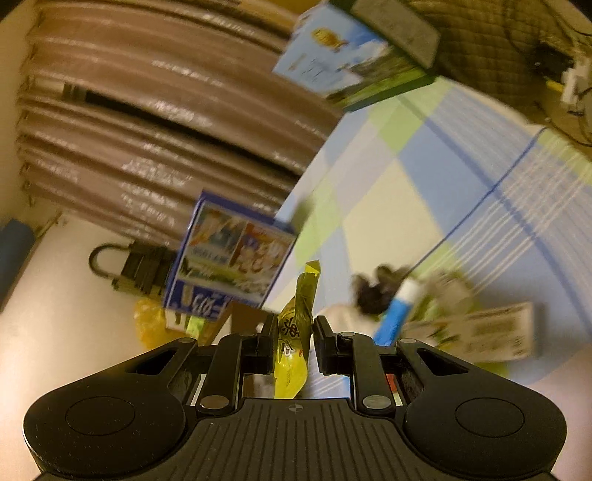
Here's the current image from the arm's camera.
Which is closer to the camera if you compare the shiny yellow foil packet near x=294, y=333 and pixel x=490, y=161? The shiny yellow foil packet near x=294, y=333
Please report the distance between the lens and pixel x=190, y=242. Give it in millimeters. Around 540 millimeters
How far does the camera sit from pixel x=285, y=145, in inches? Around 60.9 inches
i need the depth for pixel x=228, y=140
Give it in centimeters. Around 147.7 centimeters
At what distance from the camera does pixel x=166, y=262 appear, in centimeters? Around 209.4 centimeters
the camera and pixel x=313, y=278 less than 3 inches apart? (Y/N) N
